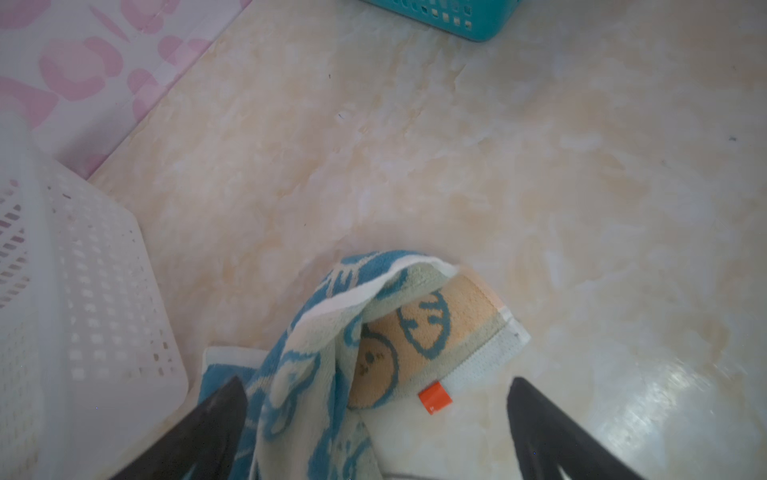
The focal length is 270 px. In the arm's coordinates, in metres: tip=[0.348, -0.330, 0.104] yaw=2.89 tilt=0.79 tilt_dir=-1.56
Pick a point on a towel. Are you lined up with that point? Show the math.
Towel: at (400, 322)
Spot straight below the gripper: (406, 362)
Offset right in the image ≈ -0.004 m
Offset up in the image ≈ 0.024 m
Image right, in the arm's axes = (cos(yaw), sin(yaw)) = (cos(2.89), sin(2.89)) = (-0.969, 0.249)
Image up, in the arm's axes = (-sin(yaw), cos(yaw)) = (-0.249, -0.969)
Move = offset right · image right + offset up · image up = -0.004 · (-0.969, 0.249) + 0.024 · (-0.249, -0.969) = (-0.002, -0.024) m
New position = tip + move = (0.348, -0.330) + (-0.002, -0.024) = (0.346, -0.354) m
Distance to move = √((-0.002)² + (-0.024)²) = 0.024 m
Lined up (within 0.02 m)? 0.024 ≥ 0.02, so no
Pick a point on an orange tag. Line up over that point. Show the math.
Orange tag: at (435, 399)
Spot straight below the gripper: (406, 362)
Offset right in the image ≈ 0.018 m
Offset up in the image ≈ -0.018 m
Image right, in the arm's axes = (cos(yaw), sin(yaw)) = (cos(2.89), sin(2.89)) = (-0.969, 0.249)
Image up, in the arm's axes = (-sin(yaw), cos(yaw)) = (-0.249, -0.969)
Move = offset right · image right + offset up · image up = 0.018 · (-0.969, 0.249) + (-0.018) · (-0.249, -0.969) = (-0.013, 0.022) m
New position = tip + move = (0.348, -0.330) + (-0.013, 0.022) = (0.335, -0.308) m
Distance to move = √((-0.013)² + 0.022²) = 0.026 m
Already lined up (within 0.02 m)? 0.026 ≥ 0.02, so no
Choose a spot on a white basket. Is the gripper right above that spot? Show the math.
White basket: at (94, 375)
Spot straight below the gripper: (406, 362)
Offset right in the image ≈ -0.160 m
Offset up in the image ≈ -0.002 m
Image right, in the arm's axes = (cos(yaw), sin(yaw)) = (cos(2.89), sin(2.89)) = (-0.969, 0.249)
Image up, in the arm's axes = (-sin(yaw), cos(yaw)) = (-0.249, -0.969)
Move = offset right · image right + offset up · image up = -0.160 · (-0.969, 0.249) + (-0.002) · (-0.249, -0.969) = (0.156, -0.038) m
New position = tip + move = (0.348, -0.330) + (0.156, -0.038) = (0.504, -0.368) m
Distance to move = √(0.156² + (-0.038)²) = 0.161 m
Lined up (within 0.02 m)? 0.161 ≥ 0.02, so no
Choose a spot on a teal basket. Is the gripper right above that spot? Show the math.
Teal basket: at (472, 19)
Spot straight below the gripper: (406, 362)
Offset right in the image ≈ 0.064 m
Offset up in the image ≈ 0.232 m
Image right, in the arm's axes = (cos(yaw), sin(yaw)) = (cos(2.89), sin(2.89)) = (-0.969, 0.249)
Image up, in the arm's axes = (-sin(yaw), cos(yaw)) = (-0.249, -0.969)
Move = offset right · image right + offset up · image up = 0.064 · (-0.969, 0.249) + 0.232 · (-0.249, -0.969) = (-0.120, -0.209) m
New position = tip + move = (0.348, -0.330) + (-0.120, -0.209) = (0.228, -0.539) m
Distance to move = √((-0.120)² + (-0.209)²) = 0.241 m
Lined up (within 0.02 m)? 0.241 ≥ 0.02, so no
